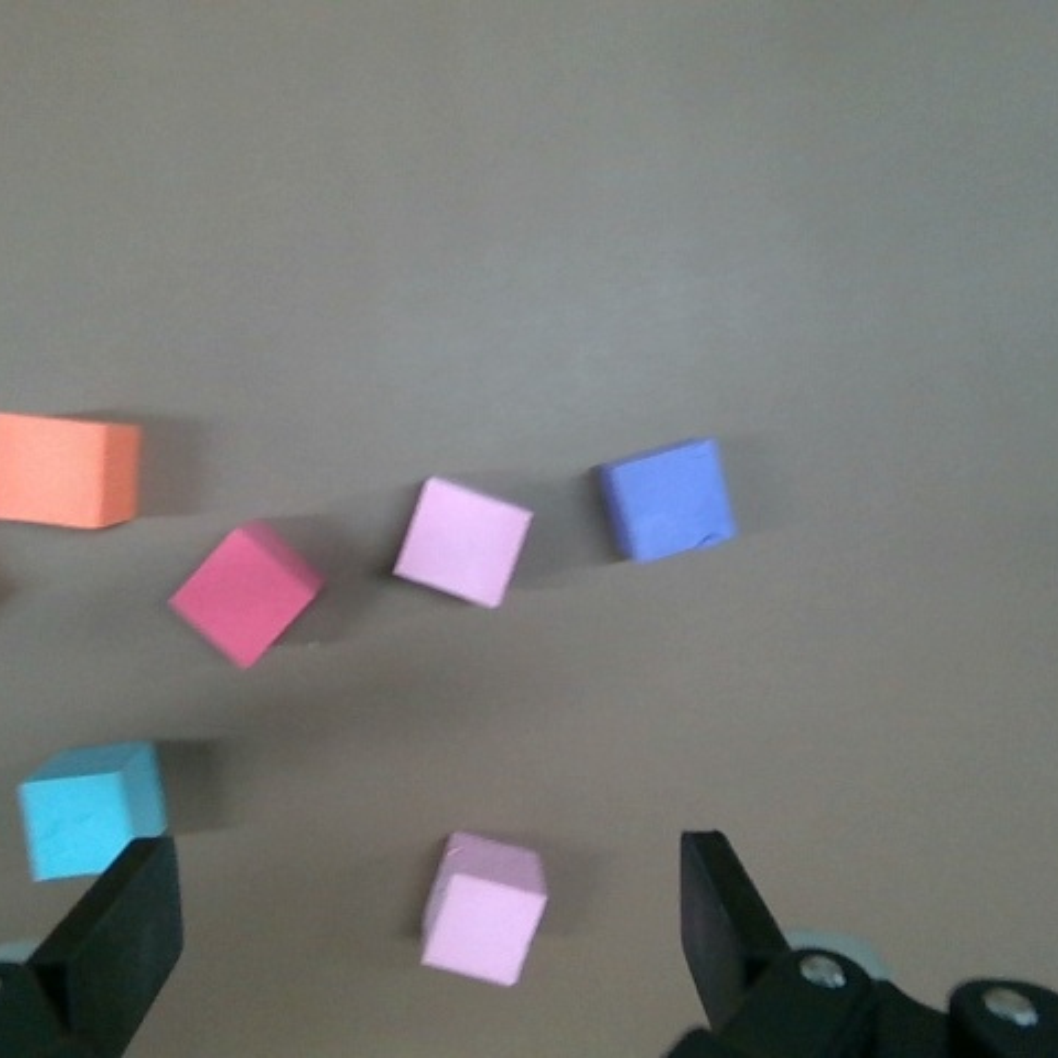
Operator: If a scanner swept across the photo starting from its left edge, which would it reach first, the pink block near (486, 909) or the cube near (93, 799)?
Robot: the cube
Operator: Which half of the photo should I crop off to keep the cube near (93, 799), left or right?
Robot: right
